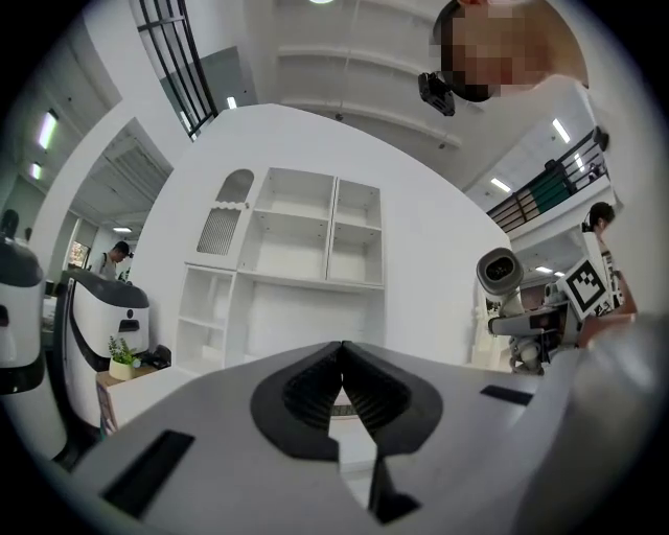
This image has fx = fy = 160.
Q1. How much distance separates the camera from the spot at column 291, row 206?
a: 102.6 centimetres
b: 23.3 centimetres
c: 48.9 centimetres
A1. a

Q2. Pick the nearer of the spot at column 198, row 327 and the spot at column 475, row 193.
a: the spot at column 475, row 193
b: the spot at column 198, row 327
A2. b

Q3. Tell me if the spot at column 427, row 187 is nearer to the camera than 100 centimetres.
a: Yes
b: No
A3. b

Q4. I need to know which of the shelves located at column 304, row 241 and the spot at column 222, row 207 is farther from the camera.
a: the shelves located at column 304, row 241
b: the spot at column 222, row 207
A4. a

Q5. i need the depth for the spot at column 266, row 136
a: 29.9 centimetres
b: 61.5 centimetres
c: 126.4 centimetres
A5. c

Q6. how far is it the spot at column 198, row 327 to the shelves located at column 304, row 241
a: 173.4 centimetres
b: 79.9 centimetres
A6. b

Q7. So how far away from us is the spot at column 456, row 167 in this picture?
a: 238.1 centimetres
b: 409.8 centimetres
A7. b

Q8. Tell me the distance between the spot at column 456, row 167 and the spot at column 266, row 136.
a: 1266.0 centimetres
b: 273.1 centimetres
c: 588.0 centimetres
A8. c

